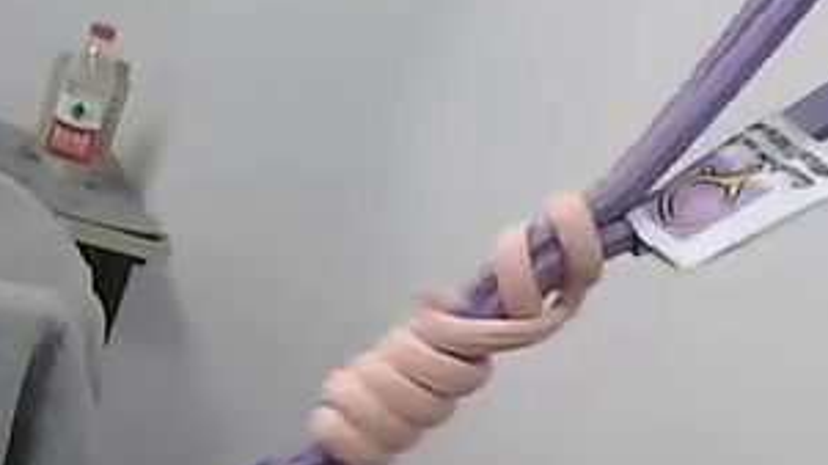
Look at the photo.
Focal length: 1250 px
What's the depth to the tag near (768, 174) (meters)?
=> 0.201 m
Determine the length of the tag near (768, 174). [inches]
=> 1.3 in
